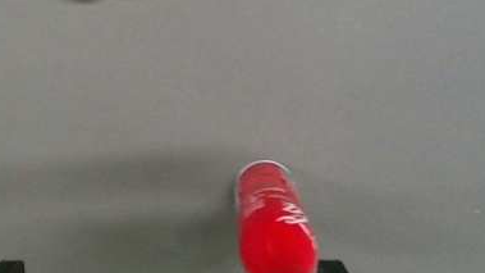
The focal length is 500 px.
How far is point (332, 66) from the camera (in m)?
0.409
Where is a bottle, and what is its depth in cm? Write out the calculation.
Location: (277, 255)
Edges: (242, 266), (315, 243)
Span in pixels = sqrt((315 - 242)^2 + (266 - 243)^2) = 77 px
True span: about 4.7 cm
Distance from the camera = focal length * true span / span in pixels = 500 * 4.7 / 77 = 30.5 cm
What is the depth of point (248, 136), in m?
0.423
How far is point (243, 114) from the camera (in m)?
0.419
